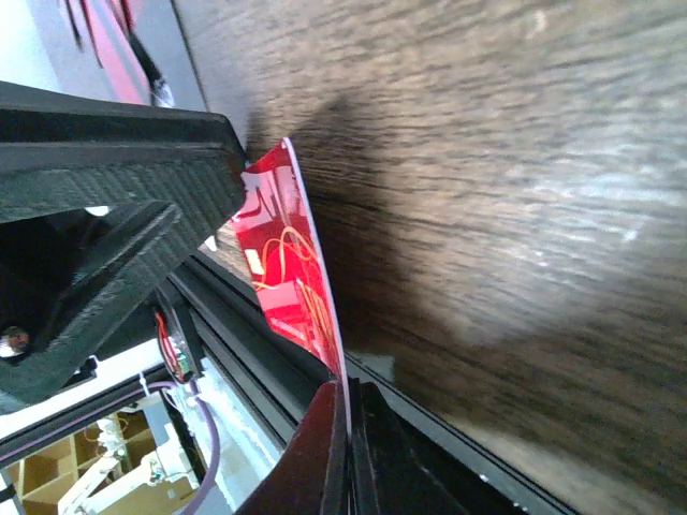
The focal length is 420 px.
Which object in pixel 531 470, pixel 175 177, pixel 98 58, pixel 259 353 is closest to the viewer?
pixel 531 470

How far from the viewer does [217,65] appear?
0.349ft

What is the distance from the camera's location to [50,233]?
115mm

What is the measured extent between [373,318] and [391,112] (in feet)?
0.141

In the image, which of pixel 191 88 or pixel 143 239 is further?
pixel 191 88

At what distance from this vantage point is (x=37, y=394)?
0.106 meters

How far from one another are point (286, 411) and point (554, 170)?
161 millimetres

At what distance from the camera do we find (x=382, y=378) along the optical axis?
94 mm

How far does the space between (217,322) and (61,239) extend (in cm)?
10.9

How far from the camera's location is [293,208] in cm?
8.8

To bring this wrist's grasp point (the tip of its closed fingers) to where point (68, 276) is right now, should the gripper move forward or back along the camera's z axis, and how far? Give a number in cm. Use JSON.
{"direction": "forward", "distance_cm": 2.0}

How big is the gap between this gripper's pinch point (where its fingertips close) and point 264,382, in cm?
9.3

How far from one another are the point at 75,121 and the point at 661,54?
107 millimetres

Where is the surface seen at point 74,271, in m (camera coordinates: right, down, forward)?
(-0.074, 0.004, 0.116)

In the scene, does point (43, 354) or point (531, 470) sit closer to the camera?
point (531, 470)

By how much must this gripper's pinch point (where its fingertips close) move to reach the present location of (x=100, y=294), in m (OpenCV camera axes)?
(-0.060, -0.025, 0.005)

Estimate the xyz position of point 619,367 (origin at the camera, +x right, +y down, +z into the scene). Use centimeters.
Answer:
(3.1, 1.2, 4.7)

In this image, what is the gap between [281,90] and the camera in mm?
85

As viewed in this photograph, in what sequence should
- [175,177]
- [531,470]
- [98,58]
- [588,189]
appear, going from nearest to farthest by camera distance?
[588,189], [531,470], [175,177], [98,58]

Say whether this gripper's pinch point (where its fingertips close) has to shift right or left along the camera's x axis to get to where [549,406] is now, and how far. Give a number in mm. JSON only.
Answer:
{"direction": "right", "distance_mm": 27}

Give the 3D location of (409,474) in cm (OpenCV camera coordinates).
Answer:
(0.9, 3.0, 5.7)

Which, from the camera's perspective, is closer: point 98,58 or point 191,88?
point 191,88

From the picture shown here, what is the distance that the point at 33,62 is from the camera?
0.520 m

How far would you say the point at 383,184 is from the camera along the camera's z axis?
6.9cm

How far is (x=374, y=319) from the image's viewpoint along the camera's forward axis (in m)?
0.088

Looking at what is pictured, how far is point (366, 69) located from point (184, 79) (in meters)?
0.088

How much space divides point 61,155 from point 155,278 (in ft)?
0.114
